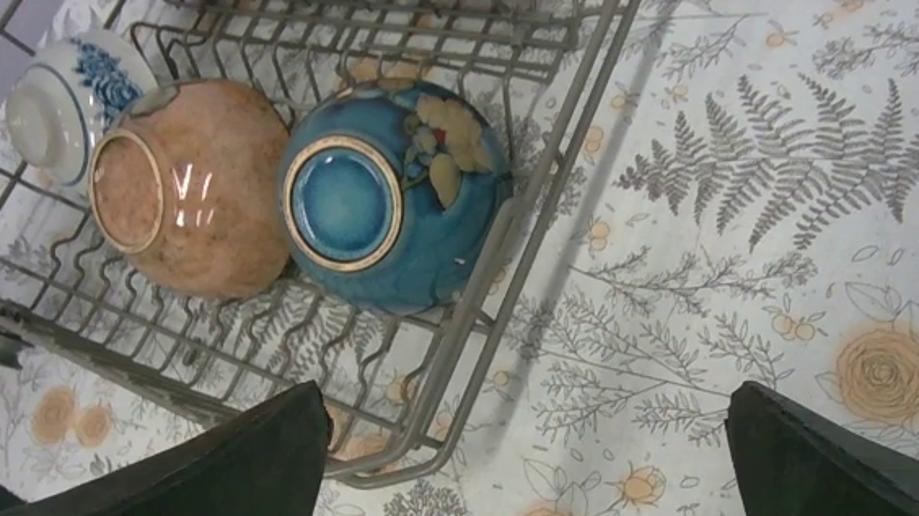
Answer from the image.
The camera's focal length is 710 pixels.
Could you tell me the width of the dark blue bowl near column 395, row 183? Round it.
About 4 in.
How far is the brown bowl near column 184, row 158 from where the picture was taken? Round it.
About 14 in.
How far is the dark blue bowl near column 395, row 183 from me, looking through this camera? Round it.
About 12 in.
